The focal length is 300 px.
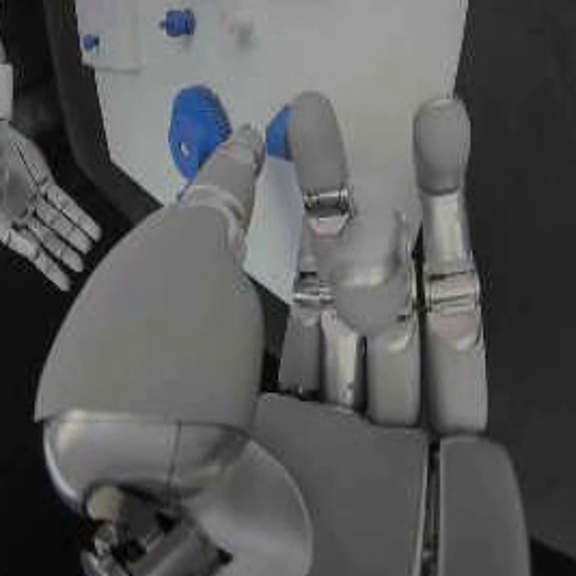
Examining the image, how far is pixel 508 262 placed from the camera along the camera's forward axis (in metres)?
0.105

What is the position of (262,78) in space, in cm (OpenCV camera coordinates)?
(-1.3, -8.5, 13.4)

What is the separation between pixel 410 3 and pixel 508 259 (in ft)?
0.298

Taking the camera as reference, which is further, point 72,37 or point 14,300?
point 14,300

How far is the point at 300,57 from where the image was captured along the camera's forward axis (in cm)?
11.6

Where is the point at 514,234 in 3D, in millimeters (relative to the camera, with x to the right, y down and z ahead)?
(92, -14, 99)

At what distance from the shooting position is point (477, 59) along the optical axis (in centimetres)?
7.8

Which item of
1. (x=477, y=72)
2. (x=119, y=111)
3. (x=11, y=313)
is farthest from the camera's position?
(x=11, y=313)

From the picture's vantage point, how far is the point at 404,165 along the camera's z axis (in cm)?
11.2

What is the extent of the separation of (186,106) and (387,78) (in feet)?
0.400

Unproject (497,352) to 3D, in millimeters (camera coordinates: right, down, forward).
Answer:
(105, 30, 127)

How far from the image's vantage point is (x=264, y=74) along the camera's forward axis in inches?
5.19

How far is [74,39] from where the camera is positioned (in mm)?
276

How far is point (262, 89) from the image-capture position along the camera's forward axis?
137 mm

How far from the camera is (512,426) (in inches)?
5.39

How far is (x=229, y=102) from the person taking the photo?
155 millimetres

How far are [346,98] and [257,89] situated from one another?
5.2 centimetres

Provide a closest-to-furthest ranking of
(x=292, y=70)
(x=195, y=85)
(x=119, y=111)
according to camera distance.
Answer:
(x=292, y=70) < (x=195, y=85) < (x=119, y=111)

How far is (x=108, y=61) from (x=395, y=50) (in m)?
0.258

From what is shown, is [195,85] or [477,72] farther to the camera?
[195,85]

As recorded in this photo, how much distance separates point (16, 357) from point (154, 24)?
80.3 centimetres

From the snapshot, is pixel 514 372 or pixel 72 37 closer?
pixel 514 372

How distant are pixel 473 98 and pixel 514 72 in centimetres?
1.7
